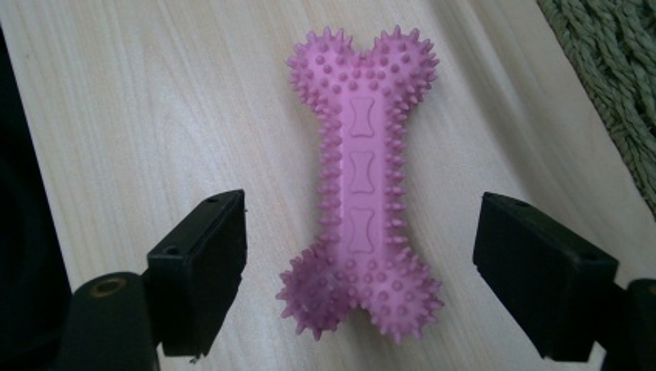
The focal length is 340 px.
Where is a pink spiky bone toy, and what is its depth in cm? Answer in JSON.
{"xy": [361, 269], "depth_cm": 11.6}
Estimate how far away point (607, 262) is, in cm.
6.3
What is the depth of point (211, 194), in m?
0.153
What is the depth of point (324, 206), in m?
0.122
